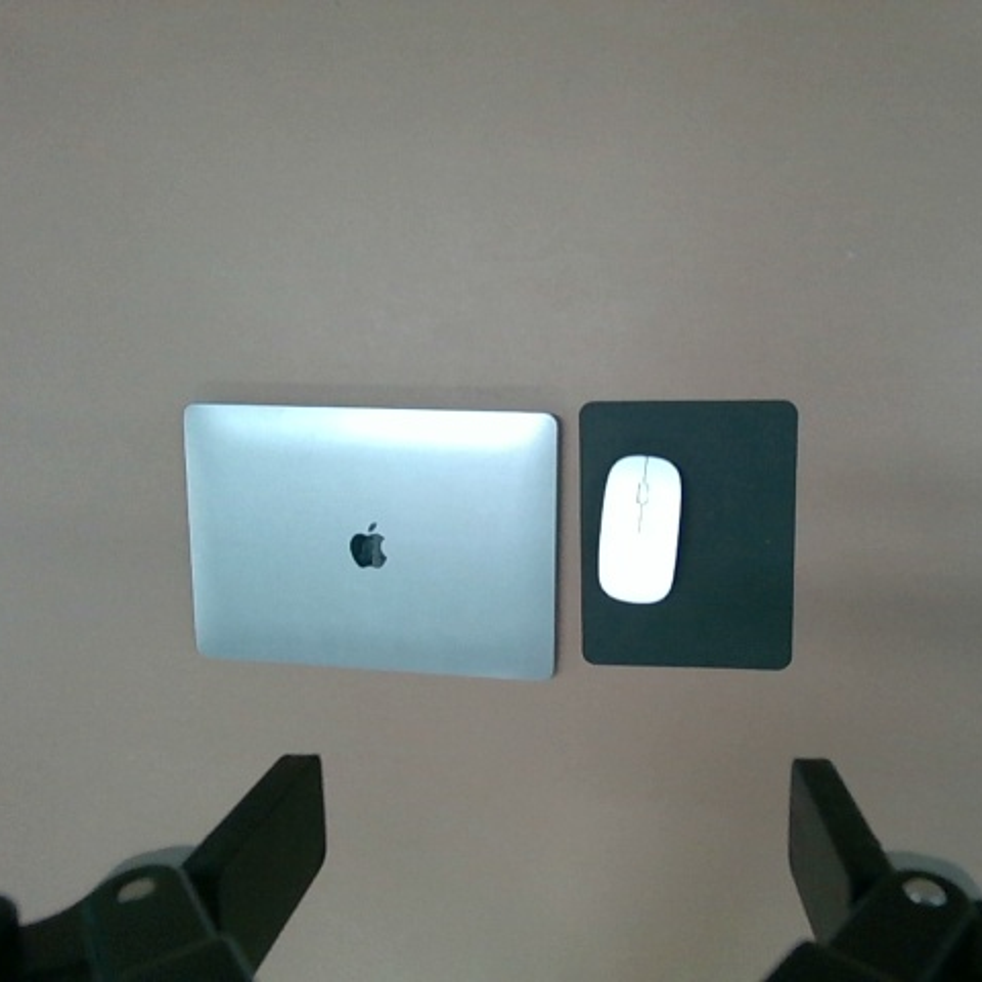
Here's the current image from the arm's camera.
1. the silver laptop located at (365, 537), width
~8.3 in
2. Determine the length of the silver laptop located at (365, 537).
~12.0 in
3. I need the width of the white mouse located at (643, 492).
~2.3 in
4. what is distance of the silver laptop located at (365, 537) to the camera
~24.9 in
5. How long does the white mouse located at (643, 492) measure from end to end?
~4.4 in
